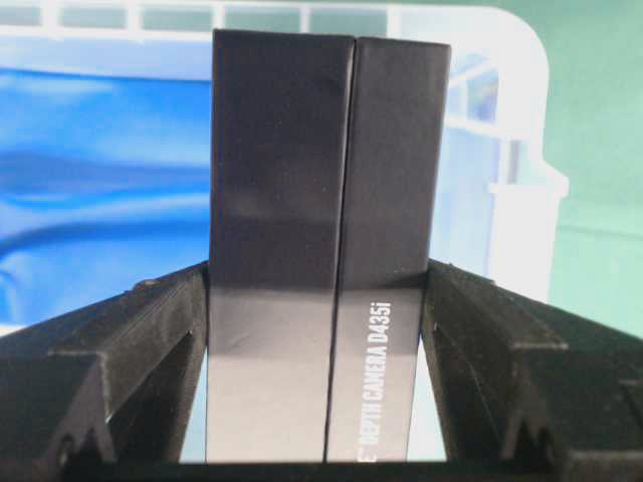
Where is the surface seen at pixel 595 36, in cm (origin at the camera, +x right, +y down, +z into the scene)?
(15.9, -12.2, 37.3)

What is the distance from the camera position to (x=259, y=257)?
0.149 meters

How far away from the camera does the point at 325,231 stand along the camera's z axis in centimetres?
14.7

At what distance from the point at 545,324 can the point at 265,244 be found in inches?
2.61

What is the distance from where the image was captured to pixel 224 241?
0.487 ft

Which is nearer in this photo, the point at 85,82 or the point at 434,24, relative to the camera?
the point at 434,24

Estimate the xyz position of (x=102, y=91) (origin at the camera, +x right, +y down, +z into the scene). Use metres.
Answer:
(-0.120, -0.087, 0.364)

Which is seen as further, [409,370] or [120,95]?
[120,95]

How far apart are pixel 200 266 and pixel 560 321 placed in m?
0.081

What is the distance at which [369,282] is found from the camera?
0.490 feet

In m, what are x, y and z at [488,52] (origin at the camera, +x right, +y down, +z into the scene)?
(0.060, -0.068, 0.227)

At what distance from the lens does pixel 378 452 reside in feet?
0.529

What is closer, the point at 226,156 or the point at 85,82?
the point at 226,156

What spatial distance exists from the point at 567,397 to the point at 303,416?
0.088 meters

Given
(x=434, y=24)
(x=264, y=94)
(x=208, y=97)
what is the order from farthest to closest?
(x=208, y=97), (x=434, y=24), (x=264, y=94)

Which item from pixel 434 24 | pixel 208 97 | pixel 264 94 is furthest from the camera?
pixel 208 97

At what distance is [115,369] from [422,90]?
0.084m

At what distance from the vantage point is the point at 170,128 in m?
0.366

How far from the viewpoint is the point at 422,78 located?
0.138 m

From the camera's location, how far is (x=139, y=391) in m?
0.124

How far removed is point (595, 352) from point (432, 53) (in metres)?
0.073

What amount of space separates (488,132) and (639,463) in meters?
0.184

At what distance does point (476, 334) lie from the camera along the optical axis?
116mm
